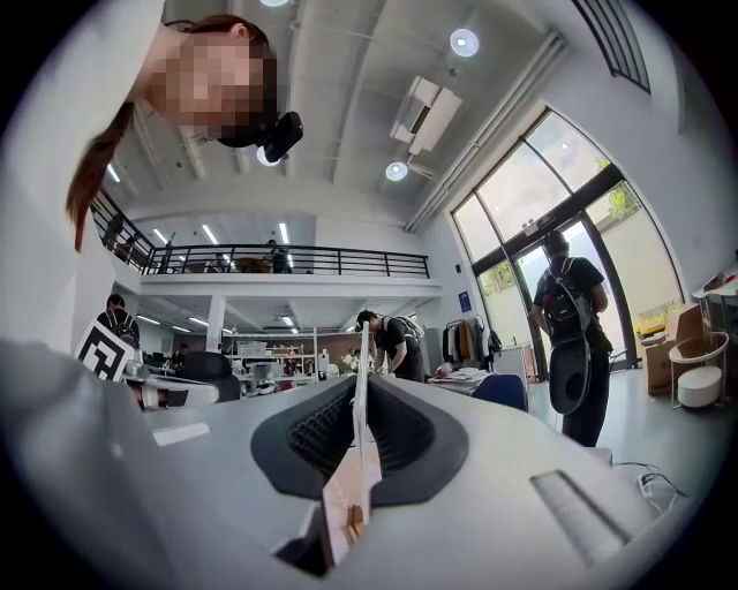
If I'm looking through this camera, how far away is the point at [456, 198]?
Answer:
3.92 meters
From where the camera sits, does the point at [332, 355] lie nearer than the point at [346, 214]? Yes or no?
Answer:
no
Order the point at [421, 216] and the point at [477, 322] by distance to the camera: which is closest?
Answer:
the point at [477, 322]
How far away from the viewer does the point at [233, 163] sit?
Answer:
3.61 meters
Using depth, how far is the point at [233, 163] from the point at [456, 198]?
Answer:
6.37 meters
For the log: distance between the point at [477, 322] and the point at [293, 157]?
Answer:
6.16 meters
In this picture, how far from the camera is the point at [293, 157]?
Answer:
3.90 meters
